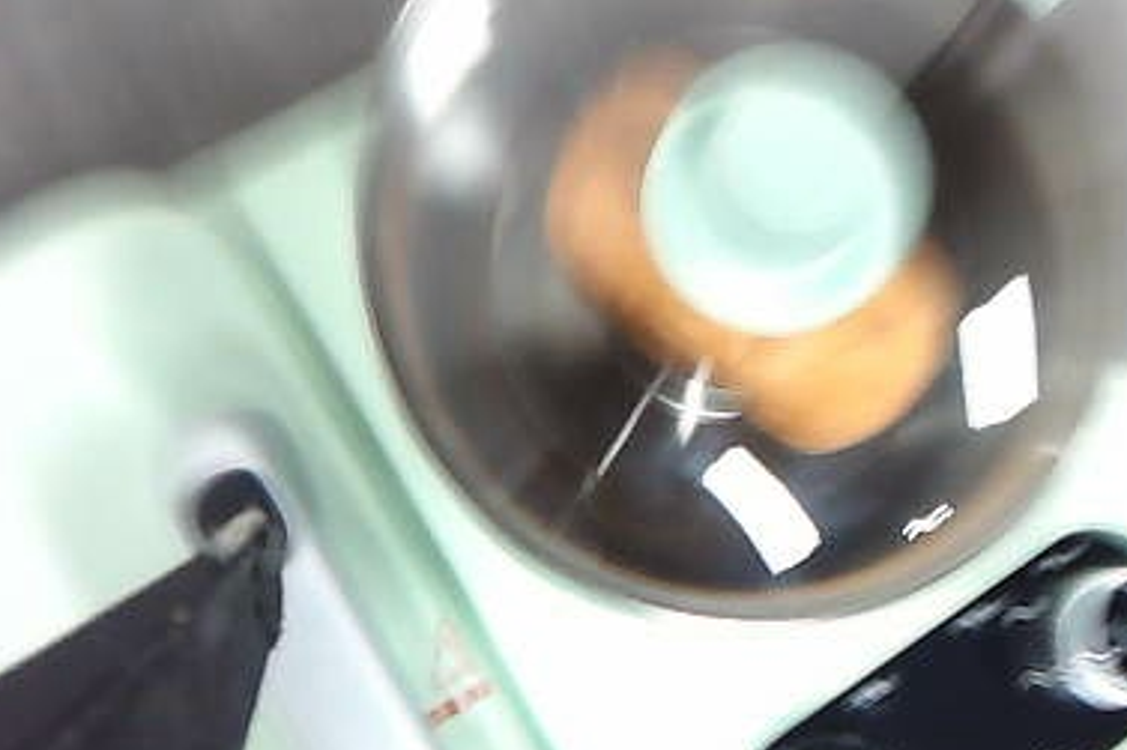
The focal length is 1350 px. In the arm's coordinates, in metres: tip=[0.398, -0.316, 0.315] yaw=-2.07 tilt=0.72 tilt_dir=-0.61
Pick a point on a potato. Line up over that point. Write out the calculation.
Potato: pixel (889, 369)
Spot straight below the gripper: (638, 677)
Offset right in the picture ≈ 0.049 m
Offset up in the picture ≈ 0.057 m
Picture right, in the arm's axes = (cos(yaw), sin(yaw)) = (cos(-2.07), sin(-2.07)) = (-0.479, -0.878)
Picture up, in the arm's axes = (-sin(yaw), cos(yaw)) = (0.878, -0.479)
Move = offset right × picture right + offset up × picture up = 0.049 × (-0.479, -0.878) + 0.057 × (0.878, -0.479) = (0.027, -0.070) m
Target = tip + move = (0.398, -0.316) + (0.027, -0.070) = (0.425, -0.386) m
Length of the move = √(0.027² + (-0.070)²) = 0.075 m
Lined up before the move (within 0.02 m)? 0.075 ≥ 0.02, so no
